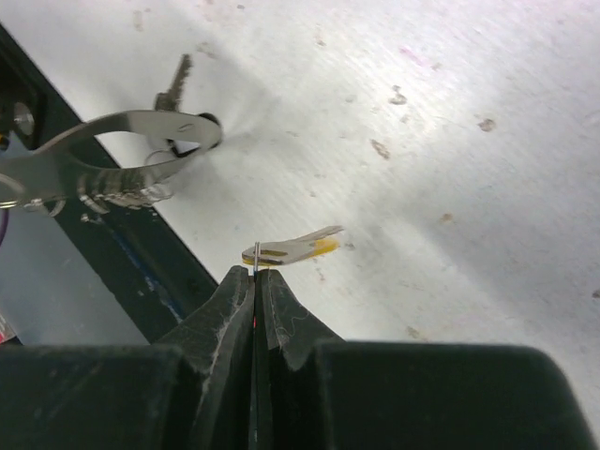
As seen in the photo, which lies farther from the camera: the spot at pixel 52,150 or the spot at pixel 202,120?
(A) the spot at pixel 52,150 (B) the spot at pixel 202,120
-> B
Can you measure the spot at pixel 502,177 to the spot at pixel 401,231?
(A) 0.9 inches (B) 1.9 inches (C) 4.0 inches (D) 0.4 inches
-> B
From the camera's point of view, is the spot at pixel 210,32 or the spot at pixel 517,228 farther away?
(A) the spot at pixel 517,228 (B) the spot at pixel 210,32
-> B
